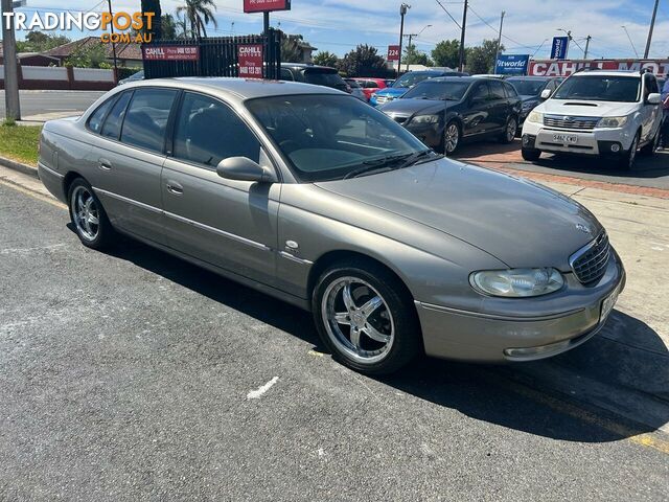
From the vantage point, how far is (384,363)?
3154 mm

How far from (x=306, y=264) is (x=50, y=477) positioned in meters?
1.68

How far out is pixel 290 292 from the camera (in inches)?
140

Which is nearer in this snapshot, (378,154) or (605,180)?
(378,154)

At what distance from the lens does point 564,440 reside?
9.07ft

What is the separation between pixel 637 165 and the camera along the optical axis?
10.7 m

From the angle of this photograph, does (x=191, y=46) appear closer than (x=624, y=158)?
No

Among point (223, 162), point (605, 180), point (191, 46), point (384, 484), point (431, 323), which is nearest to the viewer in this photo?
point (384, 484)

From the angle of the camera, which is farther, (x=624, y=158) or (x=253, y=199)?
(x=624, y=158)

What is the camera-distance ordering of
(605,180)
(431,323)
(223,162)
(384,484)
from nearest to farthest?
1. (384,484)
2. (431,323)
3. (223,162)
4. (605,180)

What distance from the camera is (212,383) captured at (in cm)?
315

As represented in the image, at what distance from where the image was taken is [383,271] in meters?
3.03

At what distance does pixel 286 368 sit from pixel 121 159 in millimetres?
2331

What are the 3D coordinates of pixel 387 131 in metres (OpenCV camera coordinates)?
(0.42, -0.96, 4.47)

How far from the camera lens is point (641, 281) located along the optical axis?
4.65 metres

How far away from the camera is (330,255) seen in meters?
3.25

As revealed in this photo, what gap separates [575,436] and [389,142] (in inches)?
96.7

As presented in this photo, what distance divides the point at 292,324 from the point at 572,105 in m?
8.14

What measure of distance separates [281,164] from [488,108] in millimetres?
9541

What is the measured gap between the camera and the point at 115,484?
238cm

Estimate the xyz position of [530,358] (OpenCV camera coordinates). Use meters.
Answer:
(1.01, 0.55, 2.86)

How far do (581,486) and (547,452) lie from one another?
0.81 feet

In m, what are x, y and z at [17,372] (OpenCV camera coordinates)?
(-1.81, 0.70, 3.19)
